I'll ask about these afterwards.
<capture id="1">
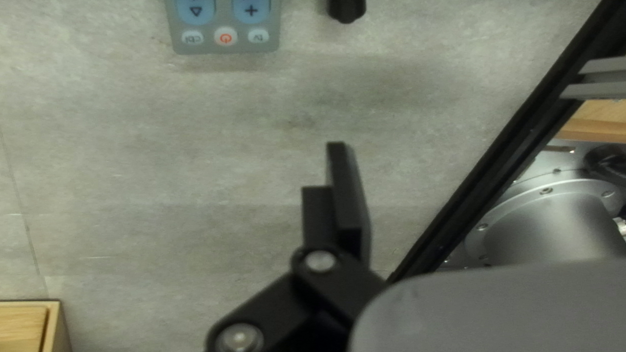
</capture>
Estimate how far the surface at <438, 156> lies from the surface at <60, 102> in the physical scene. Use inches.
Around 9.1 in.
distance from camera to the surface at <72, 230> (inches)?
Around 14.3 in.
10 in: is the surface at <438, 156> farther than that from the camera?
Yes.
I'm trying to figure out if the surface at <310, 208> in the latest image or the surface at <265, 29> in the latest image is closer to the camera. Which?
The surface at <310, 208> in the latest image.
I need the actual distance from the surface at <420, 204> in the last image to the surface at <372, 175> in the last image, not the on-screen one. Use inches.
Around 2.3 in.
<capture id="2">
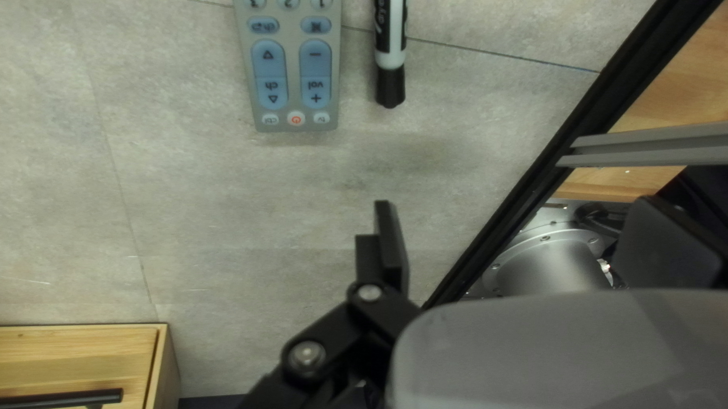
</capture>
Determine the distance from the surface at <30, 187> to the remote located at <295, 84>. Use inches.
Around 7.9 in.
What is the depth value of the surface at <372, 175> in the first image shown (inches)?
Around 14.1 in.
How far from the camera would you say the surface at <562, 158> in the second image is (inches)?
Around 11.4 in.
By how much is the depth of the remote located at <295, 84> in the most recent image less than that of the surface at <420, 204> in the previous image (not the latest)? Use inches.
7.2 in.
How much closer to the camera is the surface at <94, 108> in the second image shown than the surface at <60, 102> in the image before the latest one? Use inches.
1.6 in.
